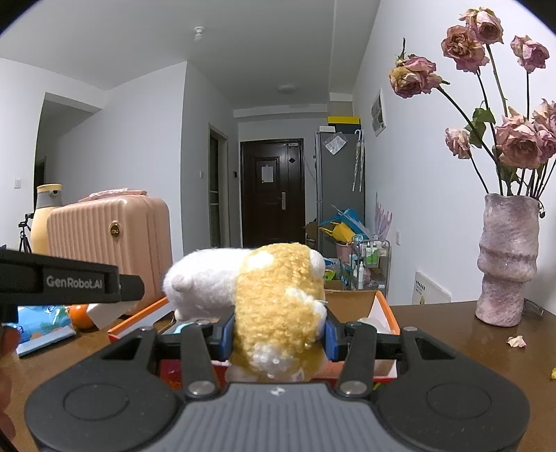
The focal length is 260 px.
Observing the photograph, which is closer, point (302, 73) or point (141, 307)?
point (141, 307)

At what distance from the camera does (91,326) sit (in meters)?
0.376

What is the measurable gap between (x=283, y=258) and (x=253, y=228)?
4709 mm

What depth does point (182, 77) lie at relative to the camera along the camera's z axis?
231.8cm

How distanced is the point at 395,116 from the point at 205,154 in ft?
8.154

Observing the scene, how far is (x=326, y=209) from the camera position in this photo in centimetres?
285.9

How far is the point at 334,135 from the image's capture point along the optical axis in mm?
2694

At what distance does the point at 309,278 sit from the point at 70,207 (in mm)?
532

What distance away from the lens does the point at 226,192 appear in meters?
3.999

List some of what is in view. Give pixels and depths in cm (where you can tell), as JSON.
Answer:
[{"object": "vase", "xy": [507, 261]}, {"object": "white-and-yellow plush toy", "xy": [264, 289], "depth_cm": 13.0}]

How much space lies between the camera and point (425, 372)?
0.186 feet

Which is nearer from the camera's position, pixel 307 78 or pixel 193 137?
pixel 193 137

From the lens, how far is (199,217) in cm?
311.7

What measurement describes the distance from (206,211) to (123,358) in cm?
340.6

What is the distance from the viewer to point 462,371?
0.174 ft

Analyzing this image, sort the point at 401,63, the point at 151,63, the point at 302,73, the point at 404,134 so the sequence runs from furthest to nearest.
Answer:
1. the point at 302,73
2. the point at 151,63
3. the point at 404,134
4. the point at 401,63

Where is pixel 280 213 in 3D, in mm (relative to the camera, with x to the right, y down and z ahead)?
(25, -691, 4713)

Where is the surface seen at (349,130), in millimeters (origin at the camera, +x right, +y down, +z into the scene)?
(823, -1409, 2729)
